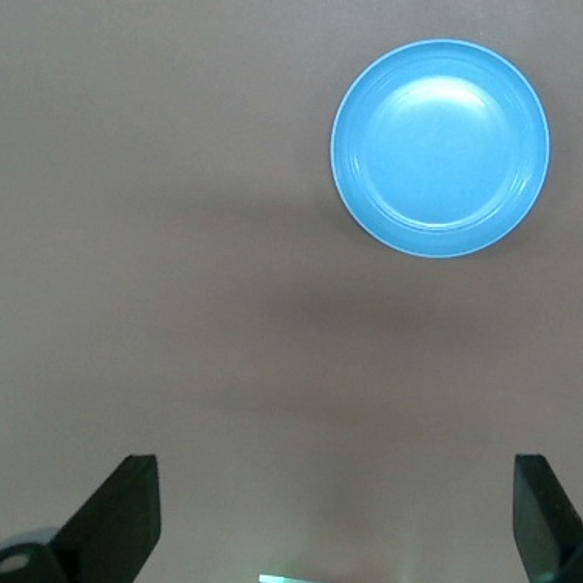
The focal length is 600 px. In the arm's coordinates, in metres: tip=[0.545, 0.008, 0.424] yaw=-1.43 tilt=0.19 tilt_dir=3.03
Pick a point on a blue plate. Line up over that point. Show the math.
Blue plate: at (439, 140)
Going straight down, the gripper lands at: (386, 183)
Gap right in the picture ≈ 0.049 m
Gap up in the picture ≈ 0.040 m
Picture right, in the arm's axes = (cos(yaw), sin(yaw)) = (cos(-1.43), sin(-1.43)) = (0.140, -0.990)
Picture up, in the arm's axes = (-sin(yaw), cos(yaw)) = (0.990, 0.140)
Move = gap right · picture right + gap up · picture up = 0.049 · (0.140, -0.990) + 0.040 · (0.990, 0.140) = (0.046, -0.043) m
Goal = tip + move = (0.545, 0.008) + (0.046, -0.043) = (0.591, -0.035) m
Length of the move = √(0.046² + (-0.043)²) = 0.063 m
Already lined up (within 0.02 m)? 0.063 ≥ 0.02, so no
